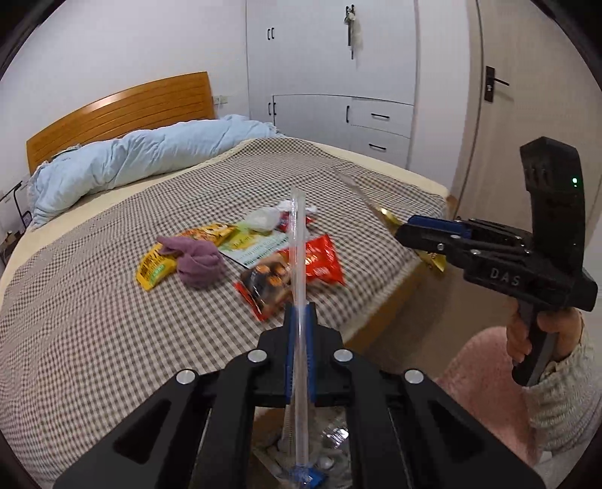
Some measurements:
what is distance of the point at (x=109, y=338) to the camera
around 0.245 m
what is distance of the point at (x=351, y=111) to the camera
around 1.287 m
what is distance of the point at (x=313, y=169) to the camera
around 0.759 m
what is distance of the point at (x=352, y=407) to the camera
around 0.059 m
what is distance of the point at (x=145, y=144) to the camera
around 0.744 m
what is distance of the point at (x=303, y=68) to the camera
around 1.337 m
